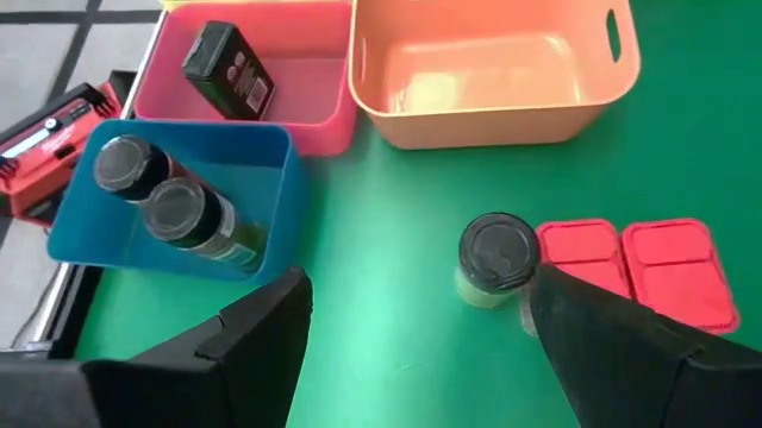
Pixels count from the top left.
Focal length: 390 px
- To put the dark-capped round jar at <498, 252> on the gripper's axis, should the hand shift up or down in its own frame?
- Down.
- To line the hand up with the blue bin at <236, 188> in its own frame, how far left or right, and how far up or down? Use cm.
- 15.5 centimetres to the left / 4.5 centimetres down.
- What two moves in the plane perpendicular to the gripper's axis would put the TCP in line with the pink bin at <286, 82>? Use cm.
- 11.5 centimetres to the left / 5.2 centimetres up.
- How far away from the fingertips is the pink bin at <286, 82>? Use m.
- 0.355 metres.
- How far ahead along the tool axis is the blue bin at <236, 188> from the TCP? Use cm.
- 26.5 centimetres.
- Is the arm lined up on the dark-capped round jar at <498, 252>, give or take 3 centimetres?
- No.
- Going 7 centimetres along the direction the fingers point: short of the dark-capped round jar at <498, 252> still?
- Yes.
